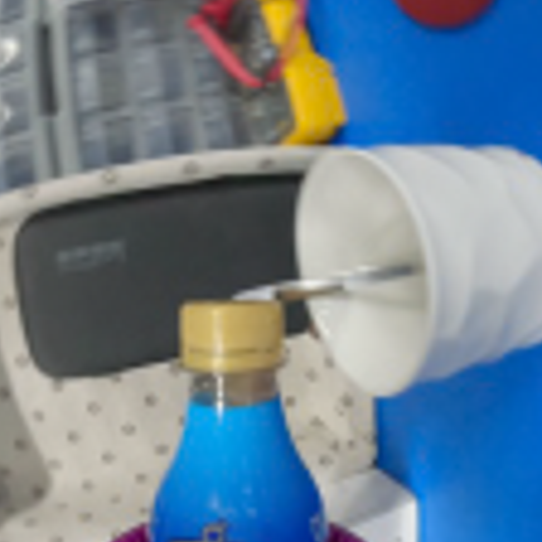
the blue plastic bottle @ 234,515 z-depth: 0.086 m.
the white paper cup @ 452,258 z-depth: 0.103 m.
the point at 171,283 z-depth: 0.249 m.
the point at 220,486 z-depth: 0.089 m.
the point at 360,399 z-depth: 0.318 m.
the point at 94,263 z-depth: 0.231 m.
